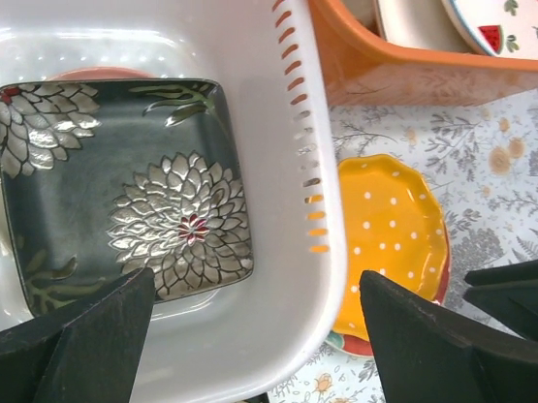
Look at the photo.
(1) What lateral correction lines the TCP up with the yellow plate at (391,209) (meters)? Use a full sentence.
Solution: The sideways correction needed to align the end effector with the yellow plate at (391,209) is 0.146 meters to the right.
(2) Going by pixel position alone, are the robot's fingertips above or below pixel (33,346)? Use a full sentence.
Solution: The robot's fingertips appear above pixel (33,346) in the shot.
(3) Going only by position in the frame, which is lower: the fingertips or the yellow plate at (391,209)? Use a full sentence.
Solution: In the frame, the fingertips appear lower than the yellow plate at (391,209).
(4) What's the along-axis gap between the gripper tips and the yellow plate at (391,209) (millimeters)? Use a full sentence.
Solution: The axial distance from the jaws to the yellow plate at (391,209) is 208 millimeters.
